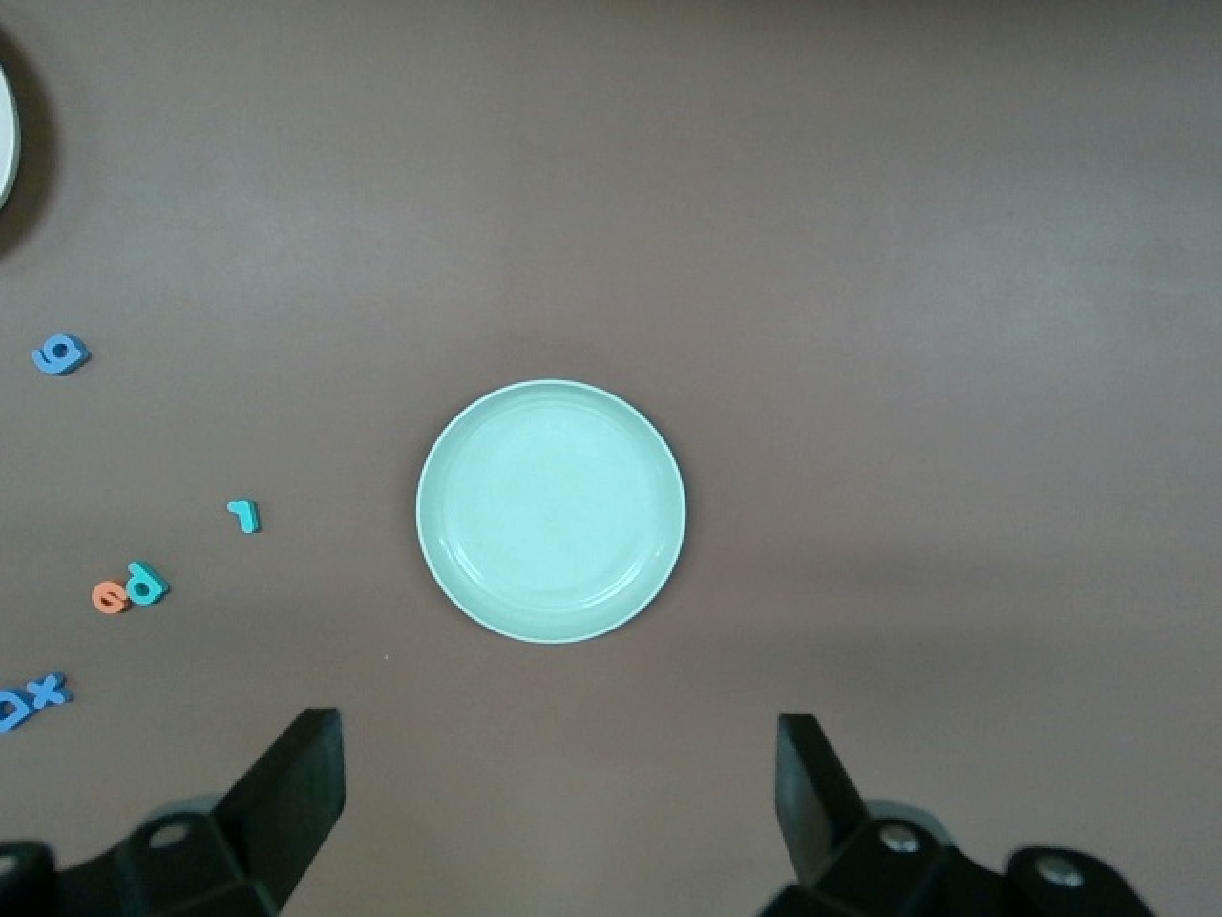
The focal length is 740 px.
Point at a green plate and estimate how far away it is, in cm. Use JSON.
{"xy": [550, 511], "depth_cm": 56.5}
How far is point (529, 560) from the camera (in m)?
0.57
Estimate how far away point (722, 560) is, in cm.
57.7
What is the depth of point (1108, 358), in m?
0.56
